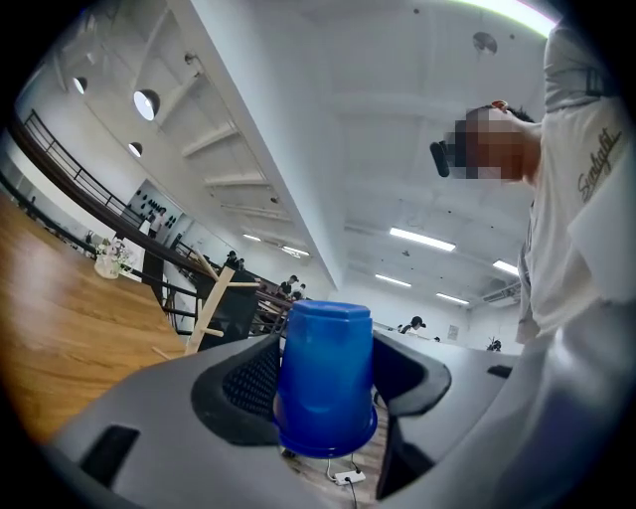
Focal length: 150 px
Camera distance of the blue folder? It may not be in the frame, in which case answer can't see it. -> can't see it
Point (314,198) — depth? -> roughly 2.30 m
